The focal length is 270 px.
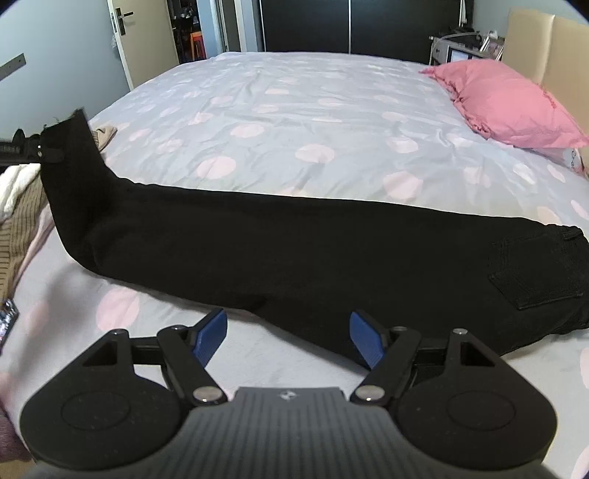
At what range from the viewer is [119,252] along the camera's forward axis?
331 millimetres

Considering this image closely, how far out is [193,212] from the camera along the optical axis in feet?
1.23

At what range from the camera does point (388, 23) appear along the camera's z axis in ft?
4.96

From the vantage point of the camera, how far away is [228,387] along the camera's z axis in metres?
0.24

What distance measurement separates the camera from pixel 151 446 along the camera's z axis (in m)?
0.04

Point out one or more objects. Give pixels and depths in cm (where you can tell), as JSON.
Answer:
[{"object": "pink pillow", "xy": [512, 100]}, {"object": "back pocket", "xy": [534, 273]}, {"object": "black trousers", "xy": [280, 251], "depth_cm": 32.0}, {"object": "bed", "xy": [295, 111], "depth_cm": 62.8}]

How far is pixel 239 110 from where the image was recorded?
0.65m

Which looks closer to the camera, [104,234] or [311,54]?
[104,234]

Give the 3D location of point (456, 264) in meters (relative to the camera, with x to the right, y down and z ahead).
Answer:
(0.196, 0.020, 0.287)

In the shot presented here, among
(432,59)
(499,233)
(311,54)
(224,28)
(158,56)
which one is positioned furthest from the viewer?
(224,28)

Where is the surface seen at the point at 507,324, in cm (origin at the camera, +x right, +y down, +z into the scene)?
(23.6, 8.4, 22.6)

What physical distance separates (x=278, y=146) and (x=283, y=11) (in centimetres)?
209.6

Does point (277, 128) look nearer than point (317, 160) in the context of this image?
No

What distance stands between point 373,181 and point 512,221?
23.6 centimetres

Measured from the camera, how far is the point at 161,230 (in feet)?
1.16

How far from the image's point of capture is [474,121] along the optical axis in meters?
0.58

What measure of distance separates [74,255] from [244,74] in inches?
36.19

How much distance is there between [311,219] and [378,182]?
0.15 metres
